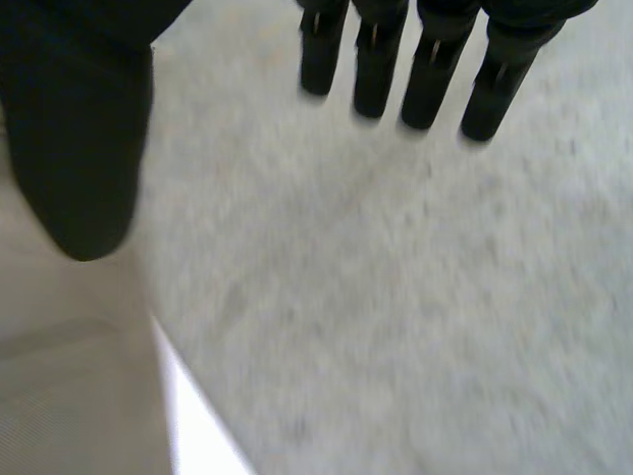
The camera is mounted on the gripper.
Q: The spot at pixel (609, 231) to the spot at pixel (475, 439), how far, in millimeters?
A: ~292 mm
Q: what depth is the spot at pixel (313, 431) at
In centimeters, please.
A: ~47.9 cm
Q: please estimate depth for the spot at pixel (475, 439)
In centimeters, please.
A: ~44.4 cm
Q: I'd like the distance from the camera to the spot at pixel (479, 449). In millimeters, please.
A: ~441 mm
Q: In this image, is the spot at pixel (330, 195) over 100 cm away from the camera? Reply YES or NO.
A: NO
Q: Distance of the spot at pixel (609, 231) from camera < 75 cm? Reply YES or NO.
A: YES
